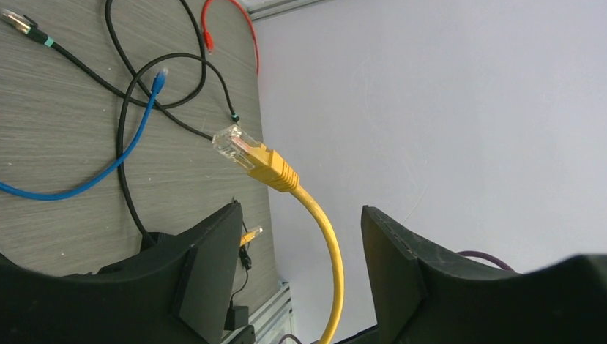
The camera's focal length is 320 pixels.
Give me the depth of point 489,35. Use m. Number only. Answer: 0.680
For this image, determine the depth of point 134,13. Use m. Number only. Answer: 0.454
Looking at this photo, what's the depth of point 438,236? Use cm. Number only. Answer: 72.6
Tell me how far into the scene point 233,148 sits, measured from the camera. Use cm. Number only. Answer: 11.6
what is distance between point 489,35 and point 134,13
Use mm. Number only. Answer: 691
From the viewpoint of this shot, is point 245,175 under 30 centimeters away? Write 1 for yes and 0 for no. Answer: 0
